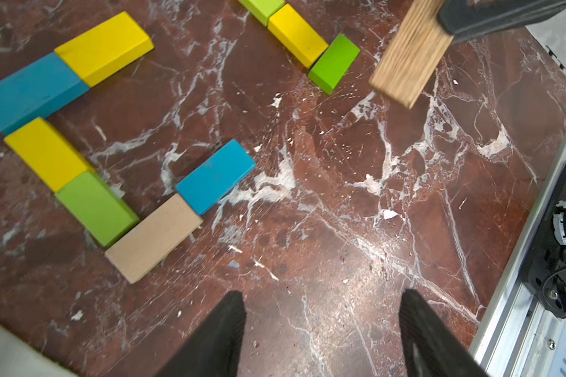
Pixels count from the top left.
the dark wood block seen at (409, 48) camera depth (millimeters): 147
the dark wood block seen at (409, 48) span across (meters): 0.029
